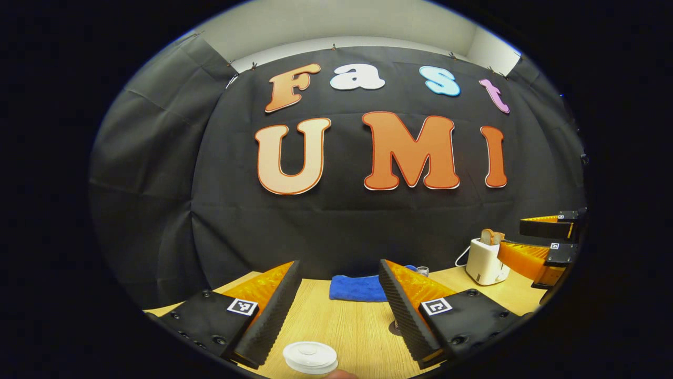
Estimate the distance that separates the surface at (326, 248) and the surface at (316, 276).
16 centimetres
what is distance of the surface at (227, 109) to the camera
63 centimetres
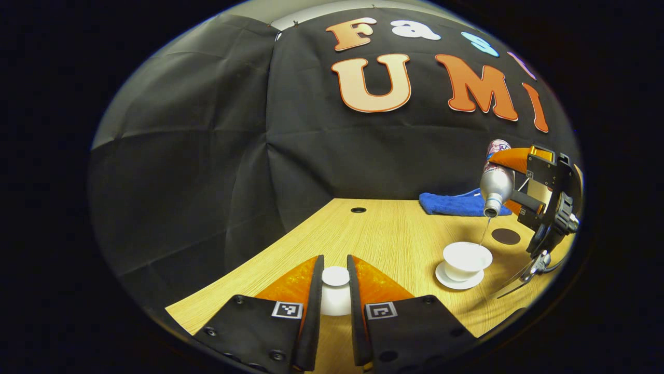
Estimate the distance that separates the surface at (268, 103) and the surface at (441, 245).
90 centimetres
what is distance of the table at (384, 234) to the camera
42 centimetres
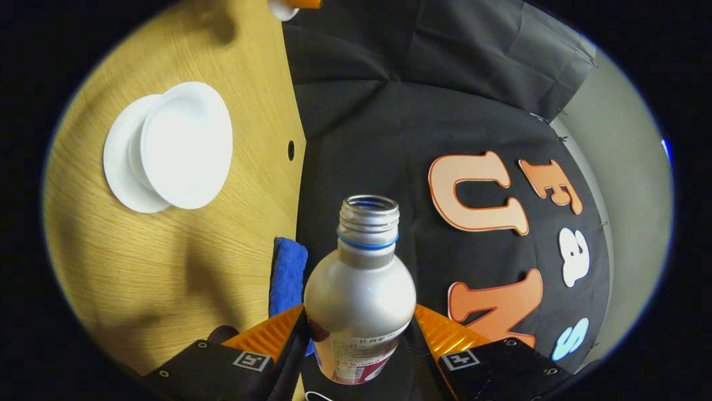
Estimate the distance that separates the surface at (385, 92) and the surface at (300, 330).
82 centimetres
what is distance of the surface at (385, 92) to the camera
70 centimetres
